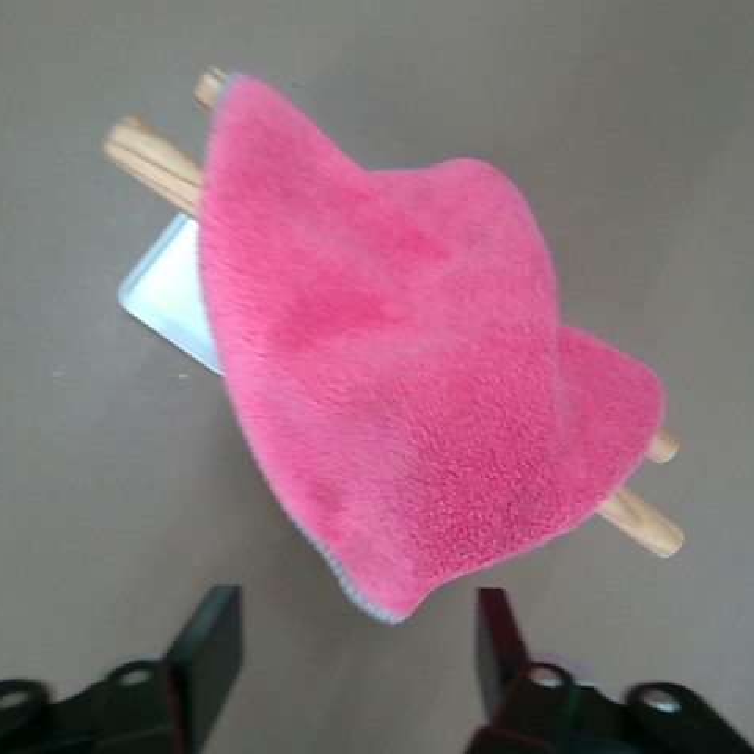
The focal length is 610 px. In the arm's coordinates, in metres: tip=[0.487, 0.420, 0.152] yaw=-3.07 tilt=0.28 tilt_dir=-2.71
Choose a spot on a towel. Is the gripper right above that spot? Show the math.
Towel: at (435, 428)
Where the gripper would land: (354, 605)
Error right in the picture ~ 0.021 m
Error up in the picture ~ 0.051 m
Picture right, in the arm's axes = (cos(yaw), sin(yaw)) = (cos(-3.07), sin(-3.07)) = (-0.997, -0.072)
Picture up, in the arm's axes = (-sin(yaw), cos(yaw)) = (0.072, -0.997)
Move = error right * picture right + error up * picture up = 0.021 * (-0.997, -0.072) + 0.051 * (0.072, -0.997) = (-0.017, -0.052) m
Target = tip + move = (0.487, 0.420) + (-0.017, -0.052) = (0.470, 0.368) m
Distance to move = sqrt((-0.017)**2 + (-0.052)**2) = 0.055 m
Lined up (within 0.02 m)? 0.055 >= 0.02, so no
